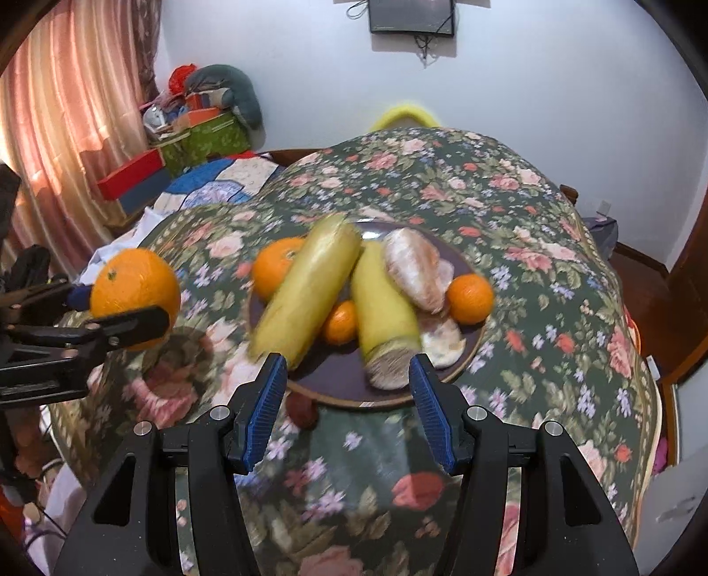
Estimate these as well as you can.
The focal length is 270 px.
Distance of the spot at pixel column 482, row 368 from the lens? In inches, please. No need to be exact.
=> 7 in
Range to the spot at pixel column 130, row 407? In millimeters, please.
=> 150 mm
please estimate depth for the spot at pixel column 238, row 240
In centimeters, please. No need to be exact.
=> 29 cm
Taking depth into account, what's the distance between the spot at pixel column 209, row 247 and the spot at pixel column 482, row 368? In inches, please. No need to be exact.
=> 12 in
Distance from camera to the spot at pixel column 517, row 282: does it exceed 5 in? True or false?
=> true
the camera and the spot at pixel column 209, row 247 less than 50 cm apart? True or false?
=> true
